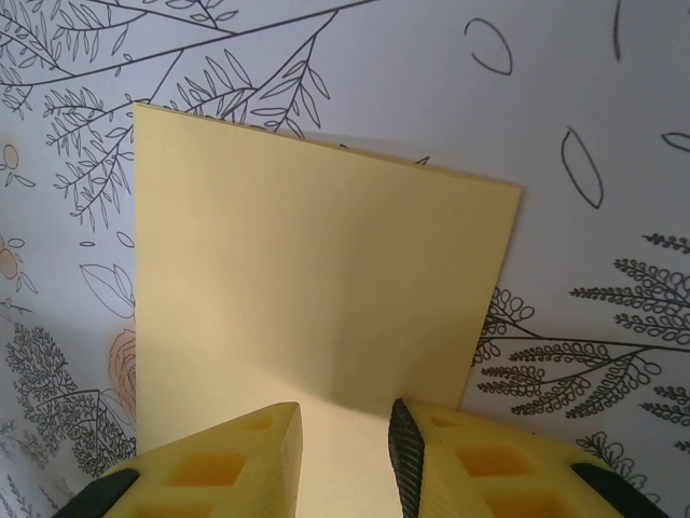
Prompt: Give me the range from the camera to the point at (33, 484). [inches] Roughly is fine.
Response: The point at (33, 484) lies at roughly 7 inches from the camera.

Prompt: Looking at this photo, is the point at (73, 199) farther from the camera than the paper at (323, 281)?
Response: Yep

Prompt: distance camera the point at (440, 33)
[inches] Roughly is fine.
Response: From where the picture was taken, the point at (440, 33) is about 3 inches away.

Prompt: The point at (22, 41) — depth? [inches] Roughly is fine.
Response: The camera sees the point at (22, 41) at a depth of 5 inches.

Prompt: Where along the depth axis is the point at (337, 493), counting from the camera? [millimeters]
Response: The point at (337, 493) has a depth from the camera of 106 millimeters.

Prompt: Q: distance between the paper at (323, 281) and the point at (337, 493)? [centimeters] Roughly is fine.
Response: Taking depth into account, the paper at (323, 281) and the point at (337, 493) are 6 centimeters apart.

